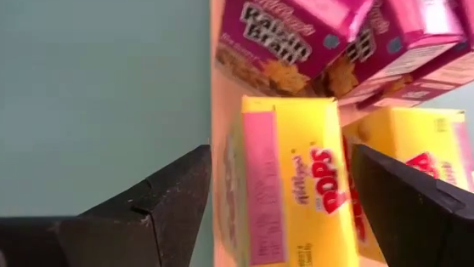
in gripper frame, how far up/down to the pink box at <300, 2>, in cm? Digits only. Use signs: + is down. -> -6.0
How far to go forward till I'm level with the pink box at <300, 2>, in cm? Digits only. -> 4.7
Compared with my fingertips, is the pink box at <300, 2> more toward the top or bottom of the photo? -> top
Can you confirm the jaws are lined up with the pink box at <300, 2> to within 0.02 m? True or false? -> false
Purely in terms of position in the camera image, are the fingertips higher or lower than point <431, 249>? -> higher
